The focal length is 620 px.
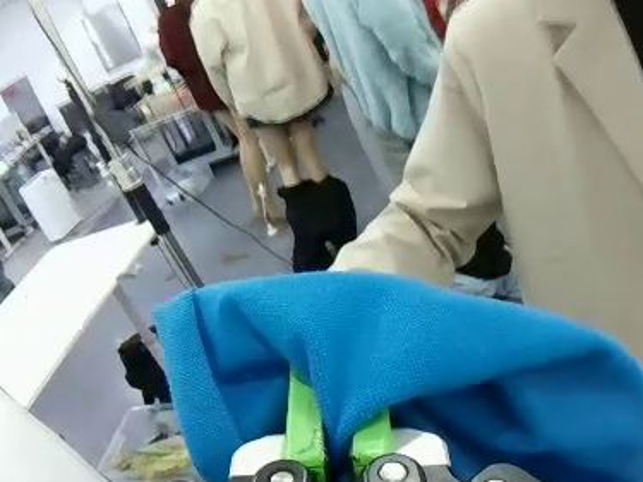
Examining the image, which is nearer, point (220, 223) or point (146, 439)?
point (146, 439)

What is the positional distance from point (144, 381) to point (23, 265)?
128.01 inches

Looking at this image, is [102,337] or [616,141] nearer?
[616,141]

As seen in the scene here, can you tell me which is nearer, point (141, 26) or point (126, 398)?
point (126, 398)

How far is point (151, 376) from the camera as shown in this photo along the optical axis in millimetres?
2417

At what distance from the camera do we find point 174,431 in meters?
2.423

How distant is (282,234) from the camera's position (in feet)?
11.814

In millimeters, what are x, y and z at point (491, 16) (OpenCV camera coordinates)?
(157, -212, 545)

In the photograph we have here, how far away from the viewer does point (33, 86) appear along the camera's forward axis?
18.591 feet

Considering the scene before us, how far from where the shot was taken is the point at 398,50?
5.060 ft

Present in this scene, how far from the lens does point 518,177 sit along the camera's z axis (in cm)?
58.9

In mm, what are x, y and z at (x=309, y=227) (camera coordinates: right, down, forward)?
(-57, -64, 2907)

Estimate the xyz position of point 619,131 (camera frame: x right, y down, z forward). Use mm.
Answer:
(255, -96, 489)

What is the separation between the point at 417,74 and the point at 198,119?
385.4cm

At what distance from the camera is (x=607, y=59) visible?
1.570 ft

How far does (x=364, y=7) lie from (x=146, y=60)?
419.8cm

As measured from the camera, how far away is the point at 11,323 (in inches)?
72.37

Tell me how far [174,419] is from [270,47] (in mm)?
1611

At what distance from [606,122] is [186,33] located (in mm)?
2973

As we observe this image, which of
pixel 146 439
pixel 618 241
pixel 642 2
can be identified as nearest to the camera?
pixel 642 2

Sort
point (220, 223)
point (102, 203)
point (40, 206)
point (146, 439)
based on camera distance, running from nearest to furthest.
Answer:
point (146, 439) → point (220, 223) → point (40, 206) → point (102, 203)

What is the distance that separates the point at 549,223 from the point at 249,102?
2.270 m

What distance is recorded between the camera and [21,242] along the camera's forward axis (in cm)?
562.3
